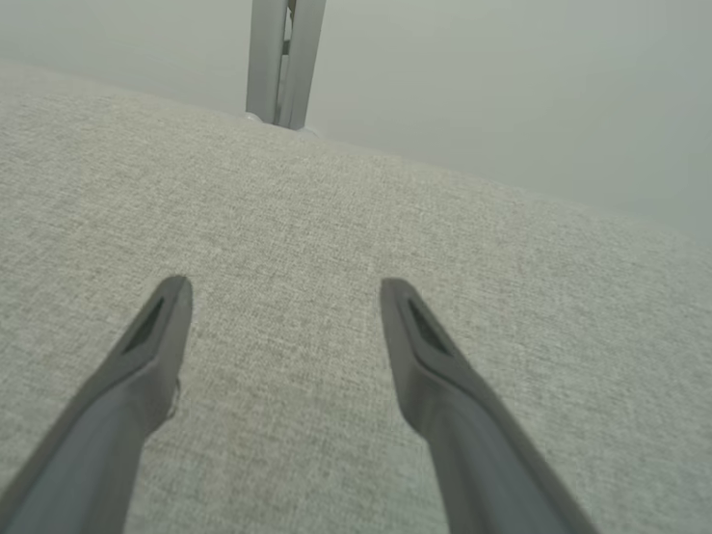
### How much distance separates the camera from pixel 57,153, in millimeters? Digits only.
186

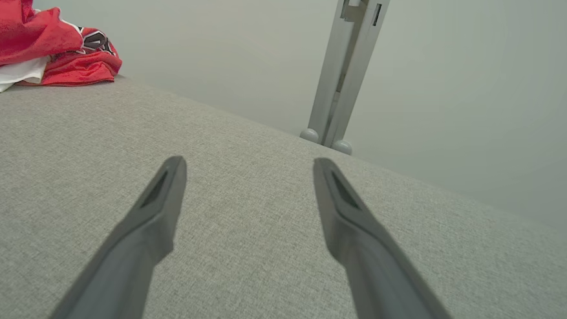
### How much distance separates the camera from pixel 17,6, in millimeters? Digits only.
321

